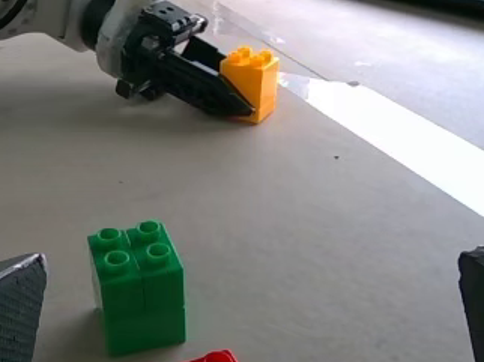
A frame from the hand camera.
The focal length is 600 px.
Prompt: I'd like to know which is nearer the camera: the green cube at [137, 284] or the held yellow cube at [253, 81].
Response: The green cube

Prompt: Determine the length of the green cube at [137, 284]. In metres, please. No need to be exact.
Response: 0.05 metres

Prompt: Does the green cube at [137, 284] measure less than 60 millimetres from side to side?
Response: Yes

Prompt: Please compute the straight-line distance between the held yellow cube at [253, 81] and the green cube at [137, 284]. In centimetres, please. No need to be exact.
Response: 21 centimetres

